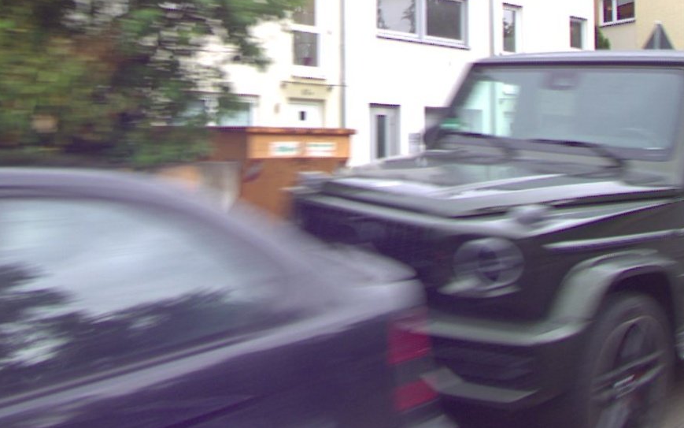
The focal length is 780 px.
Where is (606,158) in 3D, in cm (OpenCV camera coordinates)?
(140, -30, 439)

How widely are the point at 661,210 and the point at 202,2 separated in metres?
4.61

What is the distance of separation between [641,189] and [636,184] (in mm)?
35

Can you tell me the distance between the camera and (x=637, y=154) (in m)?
4.28

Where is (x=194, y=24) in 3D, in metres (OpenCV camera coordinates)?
(-1.32, -1.62, 6.75)

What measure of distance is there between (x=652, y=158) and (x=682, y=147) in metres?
0.15

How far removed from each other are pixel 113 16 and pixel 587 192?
5.18m

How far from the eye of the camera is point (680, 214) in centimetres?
402

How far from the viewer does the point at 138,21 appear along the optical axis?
22.8 ft

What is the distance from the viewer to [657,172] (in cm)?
409

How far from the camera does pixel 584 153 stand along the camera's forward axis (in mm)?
4514

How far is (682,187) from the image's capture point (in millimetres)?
4065

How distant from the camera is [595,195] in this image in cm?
373

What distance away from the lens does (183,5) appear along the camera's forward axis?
6829 mm

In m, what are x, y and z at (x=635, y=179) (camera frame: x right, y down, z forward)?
(1.39, -0.17, 3.94)

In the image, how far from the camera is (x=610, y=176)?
3.90m
